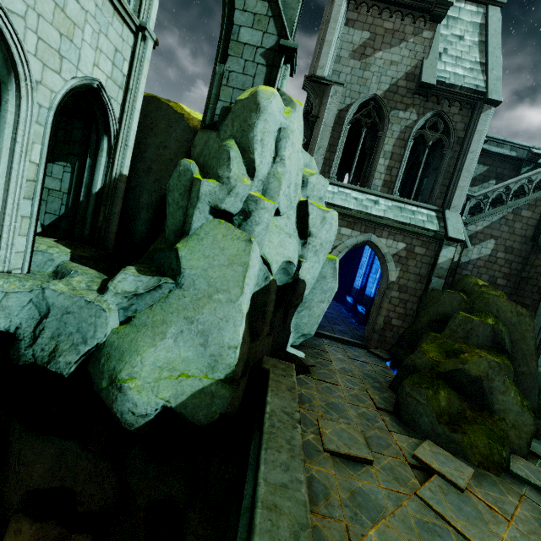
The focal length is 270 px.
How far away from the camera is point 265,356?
788 cm

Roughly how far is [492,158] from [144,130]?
1877cm

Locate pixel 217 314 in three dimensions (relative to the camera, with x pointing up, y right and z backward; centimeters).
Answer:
(-97, -118, -604)

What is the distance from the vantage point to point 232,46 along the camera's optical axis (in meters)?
7.89

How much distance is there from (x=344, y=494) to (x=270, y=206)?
614 cm

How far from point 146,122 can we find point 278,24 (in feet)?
17.4

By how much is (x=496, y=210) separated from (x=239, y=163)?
554 inches

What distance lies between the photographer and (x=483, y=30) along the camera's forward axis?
13.8 meters

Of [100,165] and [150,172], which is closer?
[100,165]

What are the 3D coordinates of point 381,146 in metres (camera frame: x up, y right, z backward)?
(5.99, 5.37, -13.08)

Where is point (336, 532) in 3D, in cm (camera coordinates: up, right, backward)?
(-399, 100, -412)

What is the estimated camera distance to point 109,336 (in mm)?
6062

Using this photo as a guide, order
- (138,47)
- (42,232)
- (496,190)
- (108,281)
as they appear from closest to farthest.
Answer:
1. (108,281)
2. (138,47)
3. (42,232)
4. (496,190)

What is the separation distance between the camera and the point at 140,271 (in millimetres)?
6770

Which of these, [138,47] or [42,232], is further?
[42,232]

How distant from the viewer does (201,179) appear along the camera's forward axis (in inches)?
252

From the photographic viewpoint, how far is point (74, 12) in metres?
6.10

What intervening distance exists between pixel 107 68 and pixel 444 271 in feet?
48.3

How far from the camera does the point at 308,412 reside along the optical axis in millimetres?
6965

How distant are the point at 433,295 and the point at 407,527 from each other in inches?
394

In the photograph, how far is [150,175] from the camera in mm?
9188

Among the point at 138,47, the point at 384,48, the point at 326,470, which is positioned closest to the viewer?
the point at 326,470
